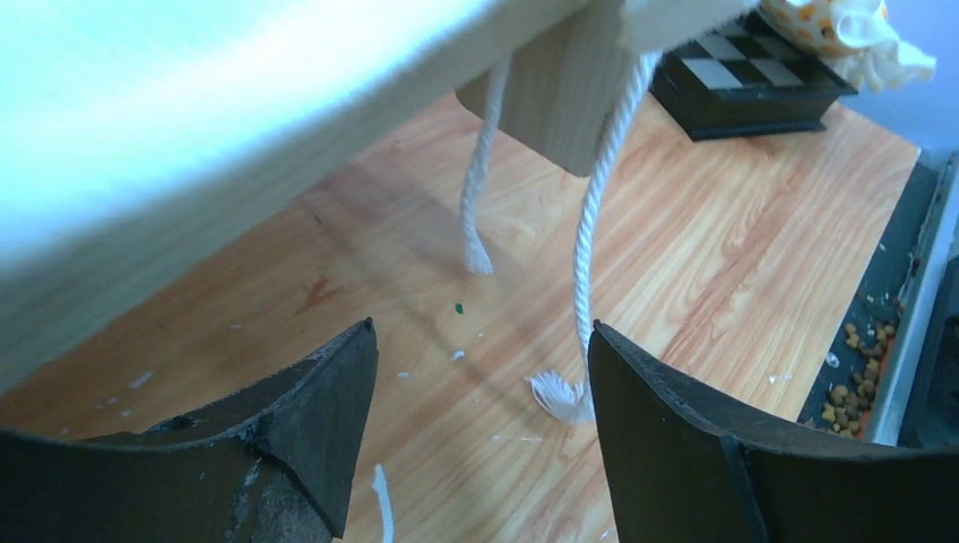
fingers to the black-and-white checkerboard near x=741, y=57 forward along the gripper's axis ... 30.8 cm
the black-and-white checkerboard near x=741, y=57 left or right of hand ... right
